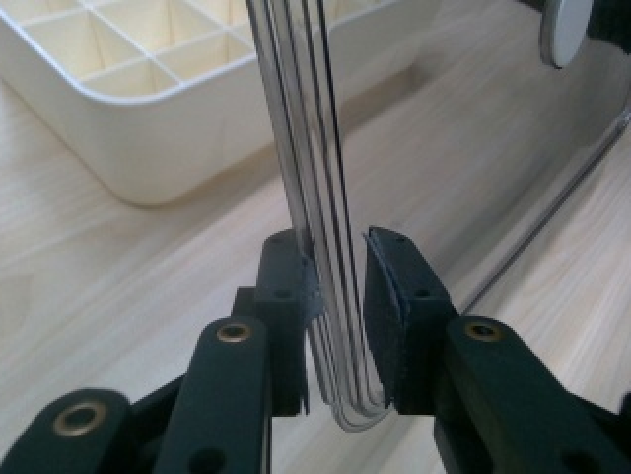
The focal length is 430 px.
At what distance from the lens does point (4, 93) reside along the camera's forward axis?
0.267m

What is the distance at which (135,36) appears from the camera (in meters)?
0.291

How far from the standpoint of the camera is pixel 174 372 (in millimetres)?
188

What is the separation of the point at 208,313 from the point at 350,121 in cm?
17.7

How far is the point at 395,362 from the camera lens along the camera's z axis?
0.267 ft

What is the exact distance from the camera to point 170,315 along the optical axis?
0.203 meters

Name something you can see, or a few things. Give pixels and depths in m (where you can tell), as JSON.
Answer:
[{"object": "lid", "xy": [490, 119]}, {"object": "box", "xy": [121, 81], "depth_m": 0.232}]

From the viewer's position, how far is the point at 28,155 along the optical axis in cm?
24.2

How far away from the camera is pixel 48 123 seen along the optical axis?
247 mm

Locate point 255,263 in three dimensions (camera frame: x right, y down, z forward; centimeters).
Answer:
(-3.2, 1.4, 22.8)

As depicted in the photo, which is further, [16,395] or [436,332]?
[16,395]

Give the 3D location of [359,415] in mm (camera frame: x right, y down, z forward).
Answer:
(13, 51, 123)

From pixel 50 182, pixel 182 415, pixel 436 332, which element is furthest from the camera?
pixel 50 182

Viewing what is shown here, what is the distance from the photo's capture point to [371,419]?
128 mm

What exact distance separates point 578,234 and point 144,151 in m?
0.270

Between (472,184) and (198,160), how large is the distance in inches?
7.18

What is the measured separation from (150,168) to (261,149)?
3.29 inches
